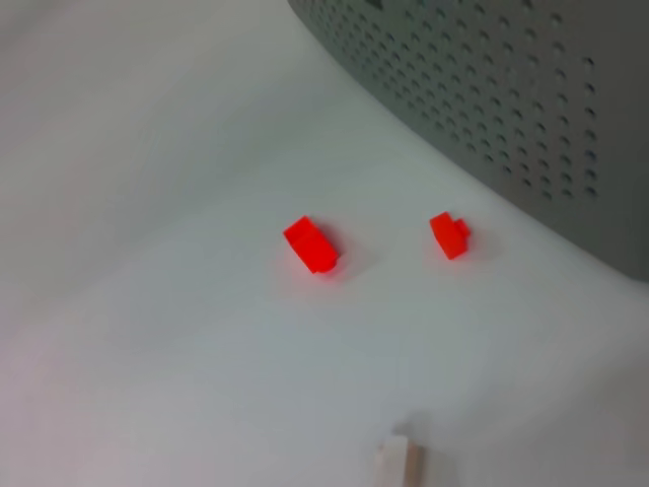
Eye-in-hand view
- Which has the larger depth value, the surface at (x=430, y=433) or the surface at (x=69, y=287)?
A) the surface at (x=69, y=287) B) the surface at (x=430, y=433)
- A
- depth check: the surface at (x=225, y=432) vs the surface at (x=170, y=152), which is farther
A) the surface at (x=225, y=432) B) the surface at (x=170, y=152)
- B
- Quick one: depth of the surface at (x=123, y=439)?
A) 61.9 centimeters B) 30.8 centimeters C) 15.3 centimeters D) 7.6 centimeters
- B
